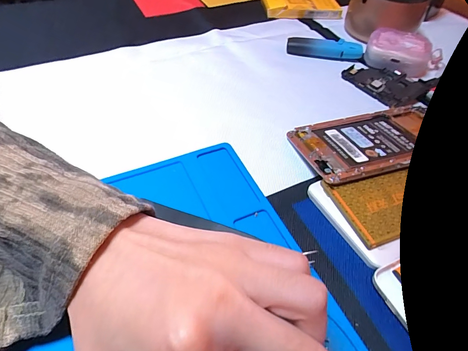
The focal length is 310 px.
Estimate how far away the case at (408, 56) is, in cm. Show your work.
Edge pixels: (367, 43), (444, 66)
True size ≈ 8.7 cm
Apparent size = sqrt((444 - 367)^2 + (66 - 43)^2) = 80 px
Distance = focal length * true size / apparent size = 310 * 8.7 / 80 = 33.7 cm
